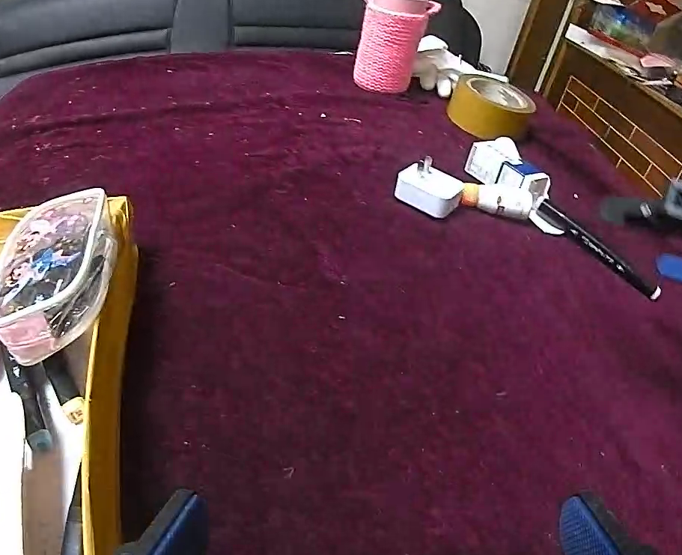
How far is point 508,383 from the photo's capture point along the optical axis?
262 mm

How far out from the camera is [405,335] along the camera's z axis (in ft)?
0.91

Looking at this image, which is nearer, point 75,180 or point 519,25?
point 75,180

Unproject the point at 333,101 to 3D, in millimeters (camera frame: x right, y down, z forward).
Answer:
(-13, -220, 546)

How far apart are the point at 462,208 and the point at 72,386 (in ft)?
1.11

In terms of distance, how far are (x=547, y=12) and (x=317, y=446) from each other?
183.7 cm

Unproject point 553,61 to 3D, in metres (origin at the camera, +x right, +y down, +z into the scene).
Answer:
(0.712, -0.804, 1.383)

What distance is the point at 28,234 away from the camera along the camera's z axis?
222 mm

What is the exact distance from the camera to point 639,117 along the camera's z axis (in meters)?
1.00

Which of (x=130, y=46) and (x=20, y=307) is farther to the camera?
(x=130, y=46)

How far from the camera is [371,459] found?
0.21 meters

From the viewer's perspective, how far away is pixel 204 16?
1.27 m

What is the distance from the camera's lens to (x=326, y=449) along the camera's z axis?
8.45 inches

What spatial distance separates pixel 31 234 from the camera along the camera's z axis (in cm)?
22.0

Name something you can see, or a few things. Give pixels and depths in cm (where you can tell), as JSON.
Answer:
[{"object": "white charger plug", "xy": [428, 192], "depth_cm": 36.9}, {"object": "pink knit-covered flask", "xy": [393, 42], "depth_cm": 54.5}, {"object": "white-and-blue box", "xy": [505, 167], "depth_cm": 41.5}, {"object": "clear patterned pouch", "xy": [52, 270]}, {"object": "black sofa", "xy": [150, 23], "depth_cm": 122.8}, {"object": "black marker", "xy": [603, 252], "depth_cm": 38.1}]

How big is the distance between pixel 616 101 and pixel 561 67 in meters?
0.34

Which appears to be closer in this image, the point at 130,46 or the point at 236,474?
the point at 236,474

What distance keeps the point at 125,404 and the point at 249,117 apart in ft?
1.18
